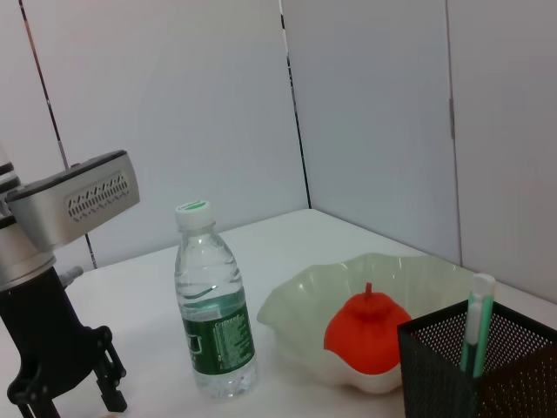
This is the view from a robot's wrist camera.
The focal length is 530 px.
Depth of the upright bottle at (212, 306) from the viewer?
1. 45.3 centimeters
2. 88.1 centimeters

1. 45.3 centimeters

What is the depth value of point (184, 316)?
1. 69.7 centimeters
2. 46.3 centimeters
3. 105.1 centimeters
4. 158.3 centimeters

2. 46.3 centimeters

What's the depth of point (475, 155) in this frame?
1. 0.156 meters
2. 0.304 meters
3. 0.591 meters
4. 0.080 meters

3. 0.591 meters

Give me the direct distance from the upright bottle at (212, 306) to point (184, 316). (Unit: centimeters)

2.9 centimeters

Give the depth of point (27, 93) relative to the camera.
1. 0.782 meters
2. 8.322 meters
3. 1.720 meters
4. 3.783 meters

1. 0.782 meters

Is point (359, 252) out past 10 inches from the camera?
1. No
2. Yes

2. Yes

